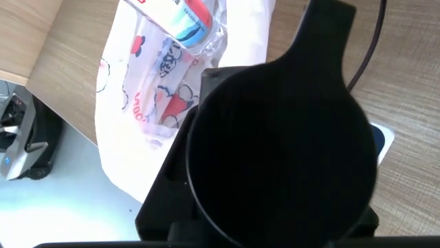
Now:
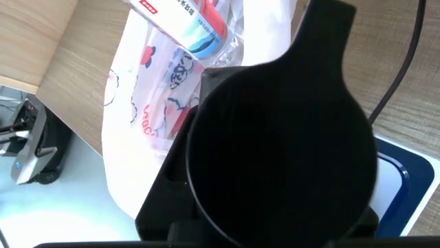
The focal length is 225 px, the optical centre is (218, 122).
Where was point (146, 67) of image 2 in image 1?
[136, 56]
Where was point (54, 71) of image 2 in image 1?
[44, 63]
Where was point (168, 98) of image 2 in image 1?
[158, 86]
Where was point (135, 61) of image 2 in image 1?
[125, 51]
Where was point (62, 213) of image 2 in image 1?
[54, 207]
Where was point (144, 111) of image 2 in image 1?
[135, 99]
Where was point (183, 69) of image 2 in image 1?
[172, 58]
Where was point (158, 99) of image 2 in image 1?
[148, 87]
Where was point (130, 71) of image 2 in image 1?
[121, 60]
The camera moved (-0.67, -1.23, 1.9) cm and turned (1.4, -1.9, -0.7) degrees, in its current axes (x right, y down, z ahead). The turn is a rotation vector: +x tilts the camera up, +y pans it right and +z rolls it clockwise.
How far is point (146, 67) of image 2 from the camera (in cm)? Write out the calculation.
Match in image 1: (136, 56)
Lens distortion: small
Without the rotation = (136, 56) rotated by (-1.4, 1.9, 0.7) degrees = (146, 62)
Shift in y = 62 - 67 = -5 px, too small to triangulate
Depth by eye ≈ 30.5 cm
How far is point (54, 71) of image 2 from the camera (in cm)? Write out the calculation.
Match in image 1: (44, 63)
Lens distortion: small
Without the rotation = (44, 63) rotated by (-1.4, 1.9, 0.7) degrees = (57, 68)
Shift in x = 57 - 54 = 3 px, too small to triangulate
Depth by eye ≈ 51.7 cm
